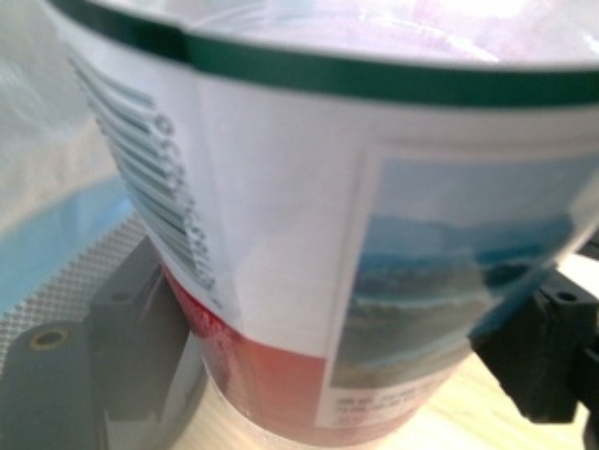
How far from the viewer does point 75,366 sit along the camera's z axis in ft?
0.18

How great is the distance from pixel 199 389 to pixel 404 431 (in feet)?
0.46

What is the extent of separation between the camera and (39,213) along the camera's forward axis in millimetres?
125

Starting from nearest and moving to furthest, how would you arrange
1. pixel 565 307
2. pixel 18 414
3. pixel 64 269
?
pixel 18 414 < pixel 565 307 < pixel 64 269

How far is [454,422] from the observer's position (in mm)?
269

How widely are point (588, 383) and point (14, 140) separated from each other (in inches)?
5.55

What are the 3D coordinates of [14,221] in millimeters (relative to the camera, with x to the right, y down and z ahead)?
(-84, -1, 118)

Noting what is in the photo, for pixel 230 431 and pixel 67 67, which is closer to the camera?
pixel 67 67

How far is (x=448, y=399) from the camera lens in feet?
0.92

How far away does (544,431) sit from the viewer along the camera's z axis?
26.0 centimetres

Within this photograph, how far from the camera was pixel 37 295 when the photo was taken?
0.14m

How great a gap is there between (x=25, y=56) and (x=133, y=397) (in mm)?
92

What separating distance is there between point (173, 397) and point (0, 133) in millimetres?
210

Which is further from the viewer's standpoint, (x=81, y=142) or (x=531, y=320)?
(x=81, y=142)

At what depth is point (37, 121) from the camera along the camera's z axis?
114mm

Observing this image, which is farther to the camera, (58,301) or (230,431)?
(230,431)

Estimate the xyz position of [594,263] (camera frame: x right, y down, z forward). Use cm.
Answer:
(25.2, 3.3, 36.3)

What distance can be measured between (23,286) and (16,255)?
0.01 metres

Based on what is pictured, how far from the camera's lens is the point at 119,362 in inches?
2.71

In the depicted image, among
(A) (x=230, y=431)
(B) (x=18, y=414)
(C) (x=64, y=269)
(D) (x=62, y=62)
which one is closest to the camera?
(B) (x=18, y=414)

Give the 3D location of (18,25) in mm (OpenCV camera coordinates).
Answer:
(-71, -50, 102)

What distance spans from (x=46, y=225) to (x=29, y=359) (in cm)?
8.6

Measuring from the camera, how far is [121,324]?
0.07 m
